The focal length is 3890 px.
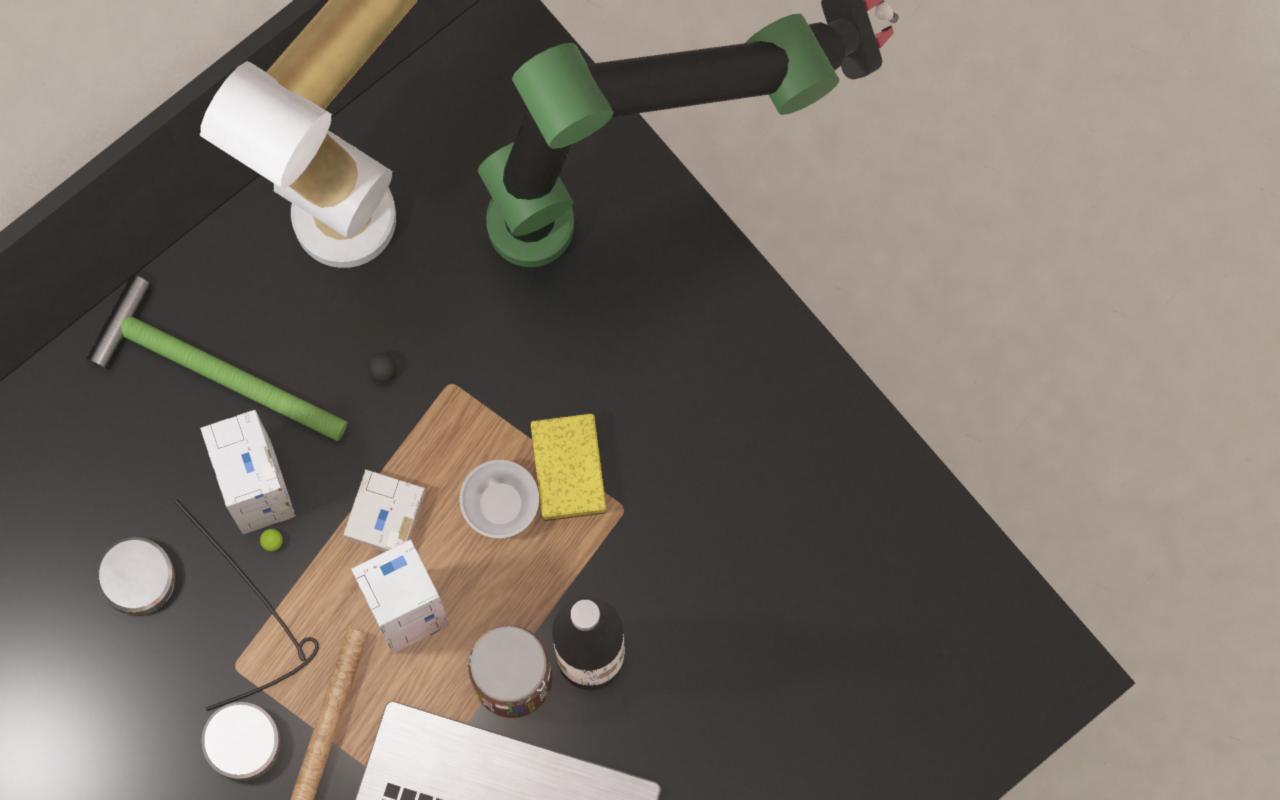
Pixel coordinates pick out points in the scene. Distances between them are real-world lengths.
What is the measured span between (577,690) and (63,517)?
61.4cm

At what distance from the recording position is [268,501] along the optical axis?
14.012ft

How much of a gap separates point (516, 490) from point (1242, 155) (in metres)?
1.409

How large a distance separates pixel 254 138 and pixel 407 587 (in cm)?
56.6

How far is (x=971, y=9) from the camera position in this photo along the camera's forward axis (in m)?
5.373

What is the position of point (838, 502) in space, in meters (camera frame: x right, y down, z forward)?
(0.224, 0.116, 4.393)

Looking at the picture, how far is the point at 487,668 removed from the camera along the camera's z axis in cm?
423.4

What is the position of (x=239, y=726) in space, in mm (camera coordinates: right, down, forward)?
(-444, 362, 4309)

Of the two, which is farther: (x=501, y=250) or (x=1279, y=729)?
(x=1279, y=729)

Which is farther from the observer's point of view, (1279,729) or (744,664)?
(1279,729)

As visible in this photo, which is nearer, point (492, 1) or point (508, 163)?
point (508, 163)

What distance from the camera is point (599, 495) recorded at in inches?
171.99

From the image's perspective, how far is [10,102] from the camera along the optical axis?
17.572 feet

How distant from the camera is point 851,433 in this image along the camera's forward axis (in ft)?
14.467

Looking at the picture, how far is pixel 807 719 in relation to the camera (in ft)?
14.241

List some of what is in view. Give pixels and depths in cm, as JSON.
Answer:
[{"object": "box", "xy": [248, 472], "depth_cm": 423.1}, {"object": "bowl", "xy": [499, 499], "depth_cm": 439.2}]

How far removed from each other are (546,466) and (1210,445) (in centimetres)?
122.8

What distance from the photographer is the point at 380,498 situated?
437.1 cm
